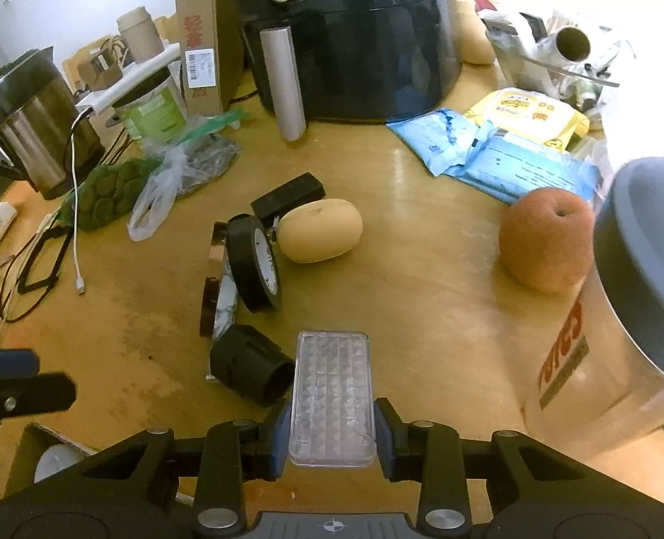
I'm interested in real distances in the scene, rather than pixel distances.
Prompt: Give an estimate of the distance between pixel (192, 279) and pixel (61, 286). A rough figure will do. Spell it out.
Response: Twenty-one centimetres.

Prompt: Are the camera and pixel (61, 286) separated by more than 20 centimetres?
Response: Yes.

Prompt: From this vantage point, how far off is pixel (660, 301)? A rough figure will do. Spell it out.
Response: Eight centimetres.

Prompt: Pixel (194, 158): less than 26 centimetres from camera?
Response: No.

